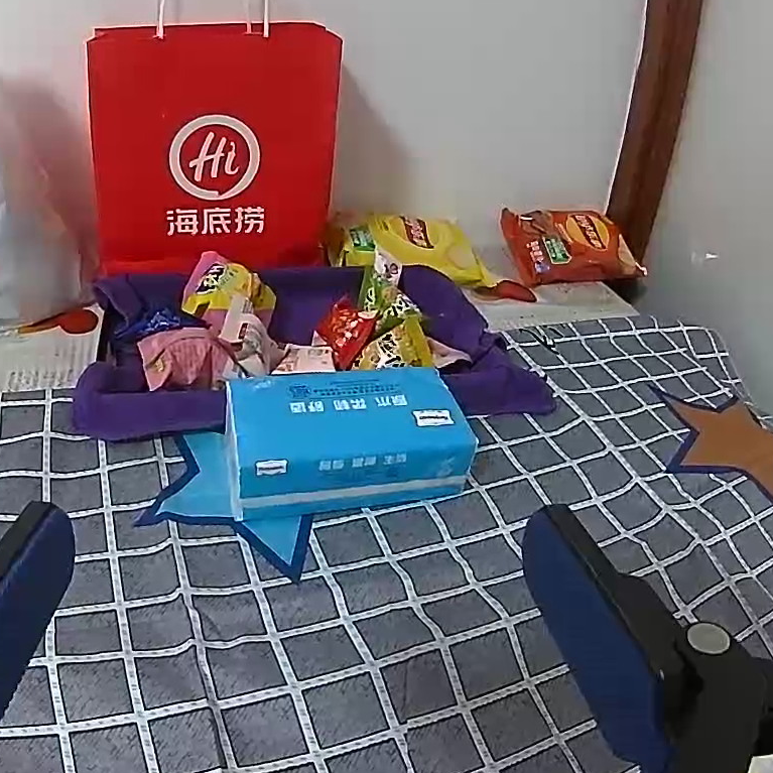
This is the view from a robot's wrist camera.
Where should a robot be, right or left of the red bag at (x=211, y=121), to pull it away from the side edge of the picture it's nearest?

right

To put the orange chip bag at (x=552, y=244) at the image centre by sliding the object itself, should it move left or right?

left

